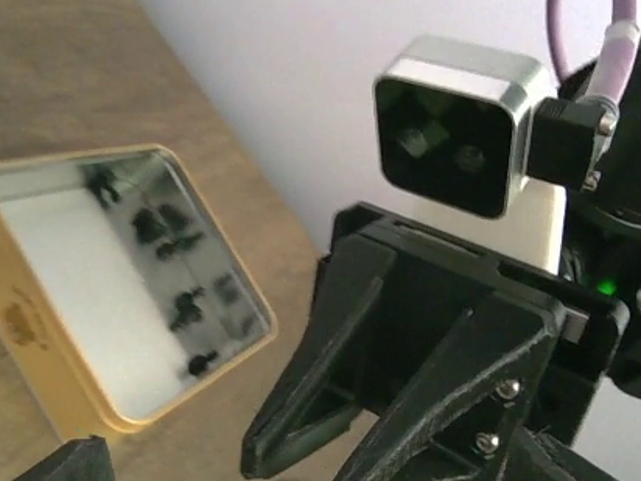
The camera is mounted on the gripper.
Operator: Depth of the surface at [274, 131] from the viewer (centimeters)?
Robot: That's 75.2 centimeters.
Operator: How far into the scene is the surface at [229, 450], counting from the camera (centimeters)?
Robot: Its depth is about 46.2 centimeters.
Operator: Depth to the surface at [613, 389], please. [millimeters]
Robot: 694 millimeters.
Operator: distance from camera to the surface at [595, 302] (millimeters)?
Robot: Close to 185 millimeters.
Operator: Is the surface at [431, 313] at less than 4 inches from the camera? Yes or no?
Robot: no
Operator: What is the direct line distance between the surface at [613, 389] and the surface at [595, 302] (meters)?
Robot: roughly 0.587 meters
